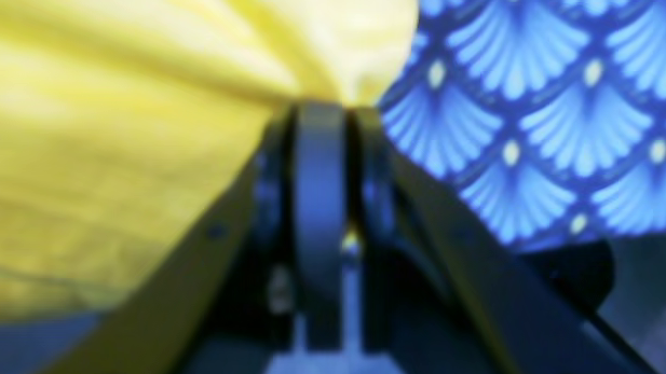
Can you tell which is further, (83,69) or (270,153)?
(83,69)

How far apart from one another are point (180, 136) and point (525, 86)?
8.2 centimetres

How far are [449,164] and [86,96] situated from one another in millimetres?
85

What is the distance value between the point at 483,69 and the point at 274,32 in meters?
0.05

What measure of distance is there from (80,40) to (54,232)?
43mm

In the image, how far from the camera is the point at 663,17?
0.14 m

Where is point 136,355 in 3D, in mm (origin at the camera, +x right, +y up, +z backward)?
(-21, -18, -63)

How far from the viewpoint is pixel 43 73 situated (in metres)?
0.12

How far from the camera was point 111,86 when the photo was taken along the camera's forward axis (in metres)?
0.12

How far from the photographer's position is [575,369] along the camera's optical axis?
0.06 m

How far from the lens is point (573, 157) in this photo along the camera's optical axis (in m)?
0.15

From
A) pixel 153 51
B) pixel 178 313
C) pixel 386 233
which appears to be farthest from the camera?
pixel 153 51

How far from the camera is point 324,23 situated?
0.12m

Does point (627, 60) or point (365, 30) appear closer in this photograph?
point (365, 30)

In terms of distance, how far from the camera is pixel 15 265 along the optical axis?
5.19 inches

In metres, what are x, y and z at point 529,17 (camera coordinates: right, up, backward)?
(0.046, 0.040, -0.138)

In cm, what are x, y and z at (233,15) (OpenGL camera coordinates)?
(-2.0, 3.4, -11.8)

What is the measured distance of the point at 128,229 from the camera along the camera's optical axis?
0.13 meters

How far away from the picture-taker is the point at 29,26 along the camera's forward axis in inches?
4.58

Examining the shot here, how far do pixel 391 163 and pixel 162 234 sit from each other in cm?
6.0

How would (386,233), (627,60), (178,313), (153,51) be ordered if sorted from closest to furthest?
(178,313) → (386,233) → (153,51) → (627,60)

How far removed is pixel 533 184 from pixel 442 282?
0.277ft
